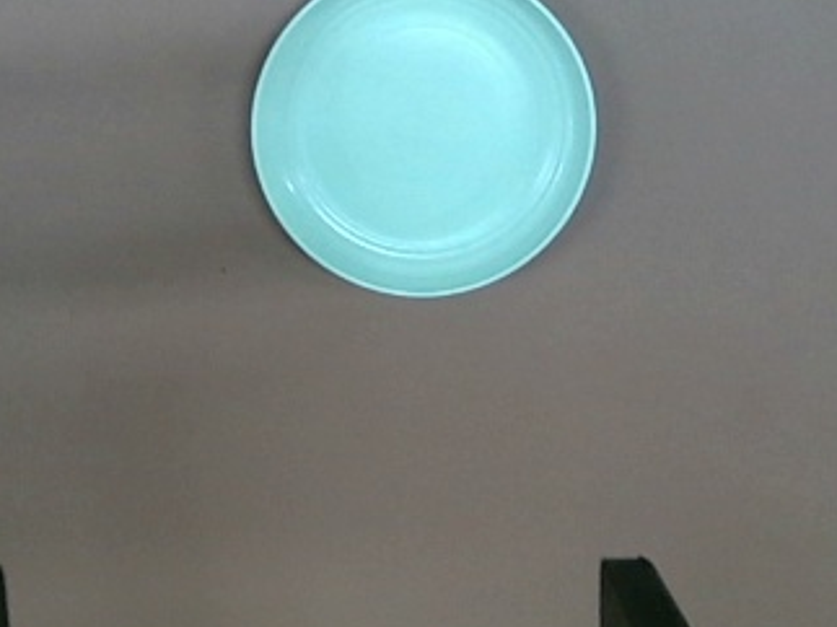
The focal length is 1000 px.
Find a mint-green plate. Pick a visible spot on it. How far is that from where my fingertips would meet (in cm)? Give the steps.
Where the fingertips would meet: at (314, 549), depth ≈ 15.5 cm
Mint-green plate: at (426, 102), depth ≈ 58.8 cm
Ahead = object depth - fingertip depth = 58.8 - 15.5 = 43.3 cm
Right of the fingertips ≈ 3.9 cm
Down from the fingertips ≈ -11.5 cm
Total distance = √(ahead² + right² + down²) = √(43.3² + 3.9² + (-11.5)²) = 45.0 cm
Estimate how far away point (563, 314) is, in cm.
63.2
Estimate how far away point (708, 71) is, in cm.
59.0
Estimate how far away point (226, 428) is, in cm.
65.6
